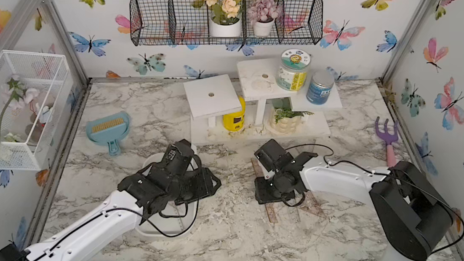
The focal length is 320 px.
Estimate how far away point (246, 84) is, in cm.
91.2
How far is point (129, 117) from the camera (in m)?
1.12
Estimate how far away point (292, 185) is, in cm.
68.3
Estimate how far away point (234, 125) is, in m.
1.04
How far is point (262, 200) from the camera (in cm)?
82.3
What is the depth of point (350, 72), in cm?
124.2
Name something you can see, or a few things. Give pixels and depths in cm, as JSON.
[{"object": "purple pink garden rake", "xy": [384, 134], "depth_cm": 108.1}, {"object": "yellow can", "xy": [233, 122], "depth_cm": 102.1}, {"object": "white pot beige flowers", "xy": [222, 25], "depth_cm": 92.3}, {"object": "blue lidded jar", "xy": [321, 82], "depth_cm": 89.4}, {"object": "cream bubble plant pot", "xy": [286, 121], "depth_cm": 100.2}, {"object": "teal dustpan brush", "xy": [108, 129], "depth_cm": 107.1}]
